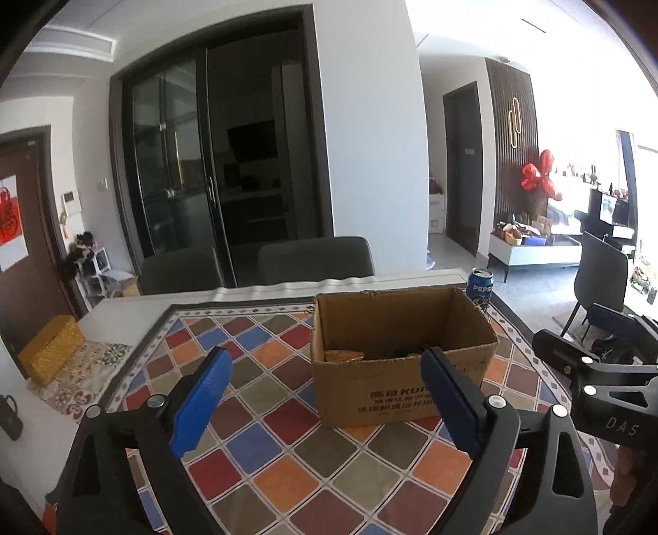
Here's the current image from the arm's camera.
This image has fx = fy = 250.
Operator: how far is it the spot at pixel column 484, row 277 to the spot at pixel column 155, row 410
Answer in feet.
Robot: 1.9 feet
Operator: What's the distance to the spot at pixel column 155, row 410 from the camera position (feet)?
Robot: 0.2 feet
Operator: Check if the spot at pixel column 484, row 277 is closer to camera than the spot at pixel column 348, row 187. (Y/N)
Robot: Y
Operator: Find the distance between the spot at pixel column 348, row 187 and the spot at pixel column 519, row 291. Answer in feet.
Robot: 6.1 feet
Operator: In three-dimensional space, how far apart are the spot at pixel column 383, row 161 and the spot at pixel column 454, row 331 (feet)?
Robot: 3.9 feet
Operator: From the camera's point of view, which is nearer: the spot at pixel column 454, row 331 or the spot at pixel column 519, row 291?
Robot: the spot at pixel column 454, row 331
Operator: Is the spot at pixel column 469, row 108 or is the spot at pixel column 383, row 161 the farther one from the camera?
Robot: the spot at pixel column 469, row 108
